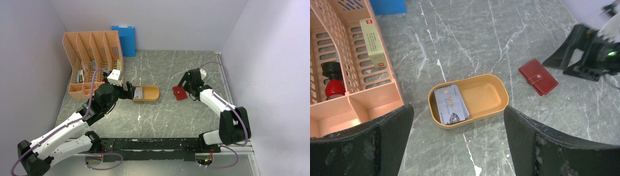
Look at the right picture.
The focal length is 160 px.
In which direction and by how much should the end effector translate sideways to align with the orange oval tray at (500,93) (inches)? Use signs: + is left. -4
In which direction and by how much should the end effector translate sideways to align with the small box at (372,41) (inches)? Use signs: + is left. 8
